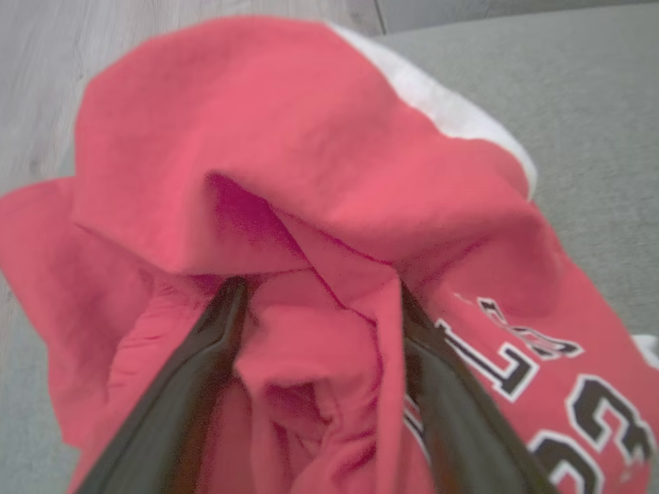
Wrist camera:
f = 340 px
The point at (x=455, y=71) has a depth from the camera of 20.4 cm.
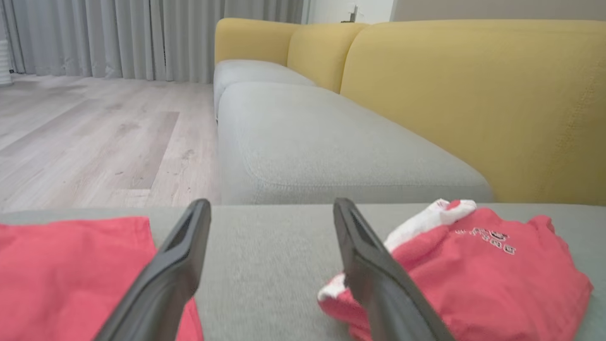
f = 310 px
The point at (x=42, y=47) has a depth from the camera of 282.4 cm.
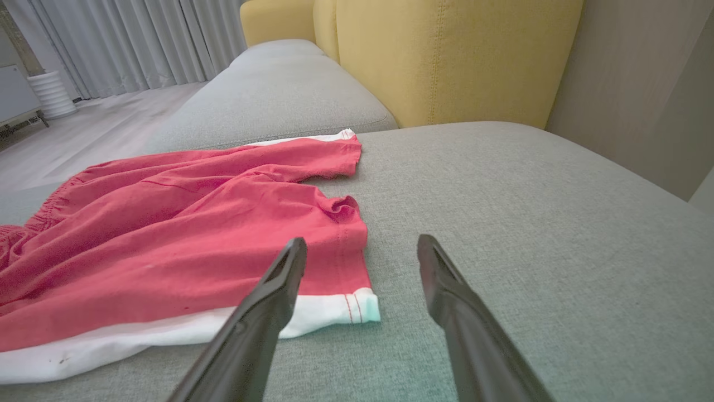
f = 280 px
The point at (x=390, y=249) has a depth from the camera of 20.3 cm.
